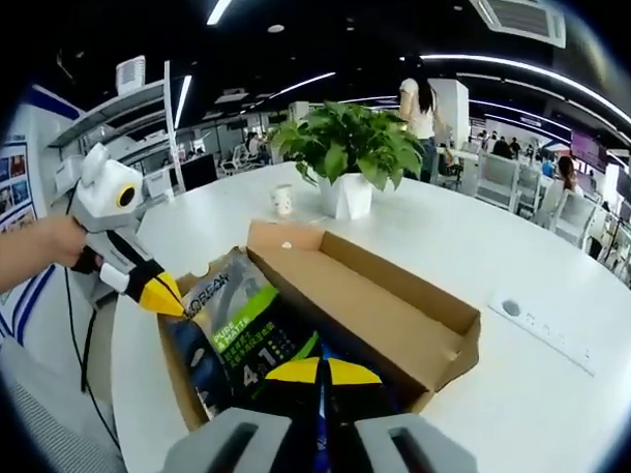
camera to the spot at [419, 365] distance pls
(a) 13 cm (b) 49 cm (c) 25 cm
a
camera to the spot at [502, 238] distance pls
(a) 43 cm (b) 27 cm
a
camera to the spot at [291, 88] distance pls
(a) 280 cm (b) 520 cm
b
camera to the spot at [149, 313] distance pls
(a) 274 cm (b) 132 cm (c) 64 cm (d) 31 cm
d
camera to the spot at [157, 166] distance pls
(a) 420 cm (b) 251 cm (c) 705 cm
a
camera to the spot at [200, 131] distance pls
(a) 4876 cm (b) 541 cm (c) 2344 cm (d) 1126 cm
b
